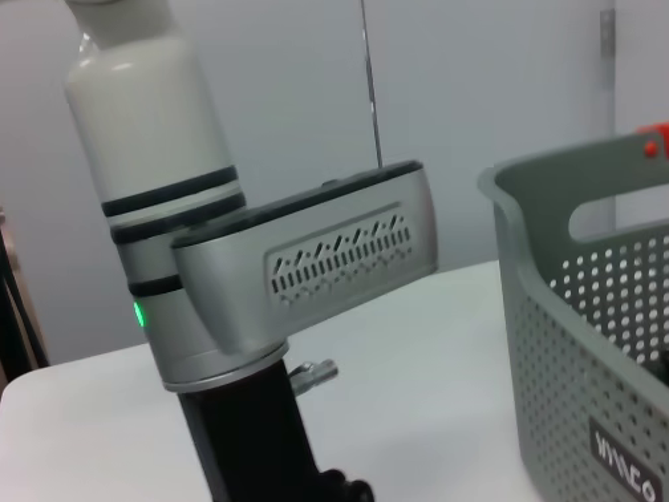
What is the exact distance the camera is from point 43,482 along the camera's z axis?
0.569 metres

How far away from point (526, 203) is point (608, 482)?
0.171 meters

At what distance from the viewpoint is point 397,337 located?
0.681 metres

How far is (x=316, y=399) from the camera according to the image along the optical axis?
0.615 m

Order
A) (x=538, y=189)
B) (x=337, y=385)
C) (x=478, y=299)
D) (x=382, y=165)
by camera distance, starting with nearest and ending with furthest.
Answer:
(x=538, y=189), (x=337, y=385), (x=478, y=299), (x=382, y=165)

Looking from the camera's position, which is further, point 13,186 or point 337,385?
point 13,186

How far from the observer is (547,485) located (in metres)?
0.457

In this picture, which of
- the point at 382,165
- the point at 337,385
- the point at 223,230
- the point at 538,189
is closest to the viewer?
the point at 223,230

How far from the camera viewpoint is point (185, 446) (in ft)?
1.914

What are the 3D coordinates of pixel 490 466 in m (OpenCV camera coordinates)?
(0.100, 0.138, 0.519)

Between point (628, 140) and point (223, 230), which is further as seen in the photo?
point (628, 140)

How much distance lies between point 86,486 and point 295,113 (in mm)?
398

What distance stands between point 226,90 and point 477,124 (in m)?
0.253

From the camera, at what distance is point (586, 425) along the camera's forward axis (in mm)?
381

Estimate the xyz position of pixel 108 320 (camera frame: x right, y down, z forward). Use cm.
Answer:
(-24.2, 7.4, 86.2)

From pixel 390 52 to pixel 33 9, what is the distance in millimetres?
330

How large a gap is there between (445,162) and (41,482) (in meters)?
0.480

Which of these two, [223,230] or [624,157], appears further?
[624,157]

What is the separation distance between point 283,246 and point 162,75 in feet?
0.278

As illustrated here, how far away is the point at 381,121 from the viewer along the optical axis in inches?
31.51

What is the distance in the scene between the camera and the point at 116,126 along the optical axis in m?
0.320

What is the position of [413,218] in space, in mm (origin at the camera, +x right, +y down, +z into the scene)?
(33, -14, 339)

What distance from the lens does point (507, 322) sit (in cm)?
46.7
